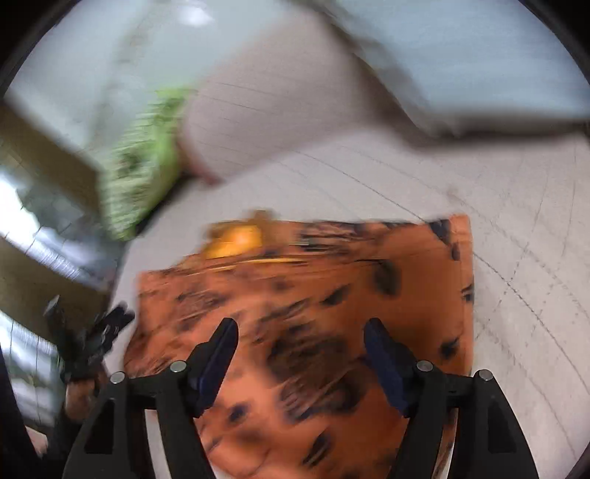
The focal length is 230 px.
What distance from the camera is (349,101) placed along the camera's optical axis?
0.234 m

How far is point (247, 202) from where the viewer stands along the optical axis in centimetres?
36.7

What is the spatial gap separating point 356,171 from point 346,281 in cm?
16.4

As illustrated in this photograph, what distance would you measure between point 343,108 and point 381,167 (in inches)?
3.72

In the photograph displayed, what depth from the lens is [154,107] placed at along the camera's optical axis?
0.433 meters

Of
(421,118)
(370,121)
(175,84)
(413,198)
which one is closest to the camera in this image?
(421,118)

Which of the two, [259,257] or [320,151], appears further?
[320,151]

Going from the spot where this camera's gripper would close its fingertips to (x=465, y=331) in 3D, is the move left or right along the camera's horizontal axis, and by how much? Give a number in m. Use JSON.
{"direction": "right", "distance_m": 0.100}

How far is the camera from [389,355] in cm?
8.2

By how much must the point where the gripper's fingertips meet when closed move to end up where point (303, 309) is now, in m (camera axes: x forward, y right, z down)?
(0.045, 0.004, 0.003)

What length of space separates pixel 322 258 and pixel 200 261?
189 mm

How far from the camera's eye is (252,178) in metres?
0.393

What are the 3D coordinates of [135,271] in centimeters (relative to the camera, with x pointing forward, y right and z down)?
(59.0, -50.9, 4.3)

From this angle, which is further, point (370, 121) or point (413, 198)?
point (370, 121)

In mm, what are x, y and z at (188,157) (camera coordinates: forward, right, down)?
(432, -241, -223)

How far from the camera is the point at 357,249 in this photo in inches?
6.80

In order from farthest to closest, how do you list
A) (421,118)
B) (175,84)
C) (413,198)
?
(175,84), (413,198), (421,118)

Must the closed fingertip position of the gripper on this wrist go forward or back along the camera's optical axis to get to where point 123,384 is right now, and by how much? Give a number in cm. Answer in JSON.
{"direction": "back", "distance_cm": 7.2}

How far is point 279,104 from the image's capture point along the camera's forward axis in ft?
0.902

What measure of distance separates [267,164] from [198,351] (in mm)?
352

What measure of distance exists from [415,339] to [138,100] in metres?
1.040

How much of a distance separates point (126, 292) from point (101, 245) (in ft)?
2.145

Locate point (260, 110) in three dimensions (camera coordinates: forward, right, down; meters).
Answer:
(0.295, -0.056, -0.226)

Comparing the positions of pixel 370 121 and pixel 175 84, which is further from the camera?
pixel 175 84

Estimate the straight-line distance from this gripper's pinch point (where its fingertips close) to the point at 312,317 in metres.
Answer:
0.039

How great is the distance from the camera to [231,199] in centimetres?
40.6

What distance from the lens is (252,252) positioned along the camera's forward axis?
238 mm
